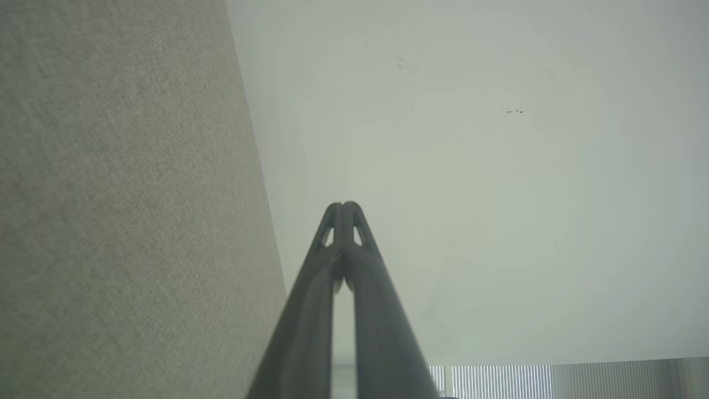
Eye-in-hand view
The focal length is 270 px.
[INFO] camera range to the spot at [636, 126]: 0.558 m
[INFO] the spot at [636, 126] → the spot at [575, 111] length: 0.143 m
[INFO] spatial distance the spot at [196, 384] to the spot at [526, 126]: 0.722 m
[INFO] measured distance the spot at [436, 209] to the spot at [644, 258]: 0.578 m
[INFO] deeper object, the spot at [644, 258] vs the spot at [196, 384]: the spot at [644, 258]
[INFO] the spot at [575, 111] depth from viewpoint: 0.562 m
